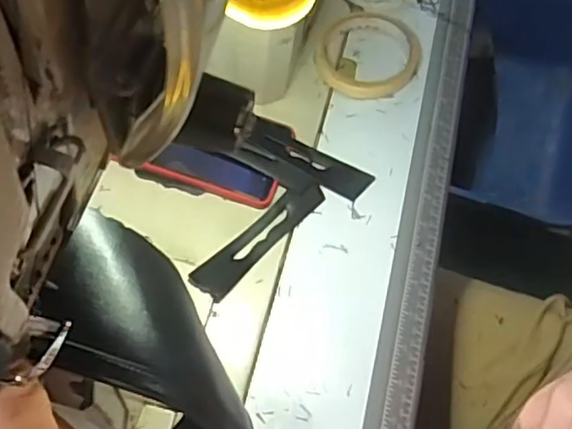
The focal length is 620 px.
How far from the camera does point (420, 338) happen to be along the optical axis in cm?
46.2

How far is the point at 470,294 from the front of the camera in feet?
1.949

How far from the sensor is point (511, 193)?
1320 mm

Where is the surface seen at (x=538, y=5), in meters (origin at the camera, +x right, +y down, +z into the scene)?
(0.590, -0.487, 1.408)

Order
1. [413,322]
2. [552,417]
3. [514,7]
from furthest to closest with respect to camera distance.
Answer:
[514,7]
[413,322]
[552,417]

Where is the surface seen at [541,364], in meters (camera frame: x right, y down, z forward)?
(0.224, 0.130, 0.548)

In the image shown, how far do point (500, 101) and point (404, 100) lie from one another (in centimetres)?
94.2

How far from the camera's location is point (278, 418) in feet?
1.385

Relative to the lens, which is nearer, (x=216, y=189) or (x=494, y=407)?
(x=216, y=189)

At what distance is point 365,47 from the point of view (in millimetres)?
564

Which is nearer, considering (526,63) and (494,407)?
(494,407)

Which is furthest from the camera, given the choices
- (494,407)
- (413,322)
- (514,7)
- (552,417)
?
(514,7)

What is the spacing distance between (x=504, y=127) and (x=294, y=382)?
1101 millimetres

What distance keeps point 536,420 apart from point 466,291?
17.2cm

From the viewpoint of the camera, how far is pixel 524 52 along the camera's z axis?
1407 mm

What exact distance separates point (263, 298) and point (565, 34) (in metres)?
1.257

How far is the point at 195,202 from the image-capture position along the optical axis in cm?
49.1

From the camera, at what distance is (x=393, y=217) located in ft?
1.597

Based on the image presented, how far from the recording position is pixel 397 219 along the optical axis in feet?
1.592

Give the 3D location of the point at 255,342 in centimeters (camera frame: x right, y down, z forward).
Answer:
(-2.2, 9.1, 44.8)

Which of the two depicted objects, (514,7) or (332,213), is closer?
(332,213)

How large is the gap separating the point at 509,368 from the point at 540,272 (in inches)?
30.94

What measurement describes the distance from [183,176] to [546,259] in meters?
0.989
